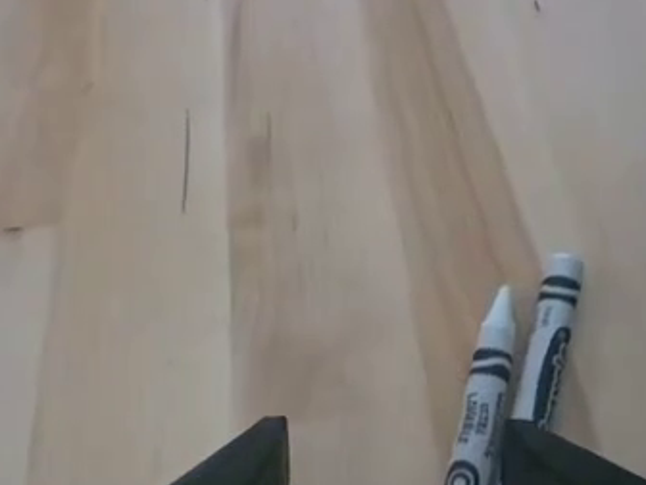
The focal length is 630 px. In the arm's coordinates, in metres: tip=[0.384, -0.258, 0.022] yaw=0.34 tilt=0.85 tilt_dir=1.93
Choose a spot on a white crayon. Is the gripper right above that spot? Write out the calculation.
White crayon: at (481, 387)
Spot straight below the gripper: (391, 480)
Error right in the image ≈ 0.019 m
Error up in the image ≈ 0.017 m
Image right, in the arm's axes = (cos(yaw), sin(yaw)) = (cos(0.34), sin(0.34)) = (0.943, 0.333)
Image up, in the arm's axes = (-sin(yaw), cos(yaw)) = (-0.333, 0.943)
Move = error right · image right + error up · image up = 0.019 · (0.943, 0.333) + 0.017 · (-0.333, 0.943) = (0.012, 0.022) m
New position = tip + move = (0.384, -0.258) + (0.012, 0.022) = (0.396, -0.236) m
Distance to move = √(0.012² + 0.022²) = 0.025 m
Lined up (within 0.02 m)? 0.025 ≥ 0.02, so no
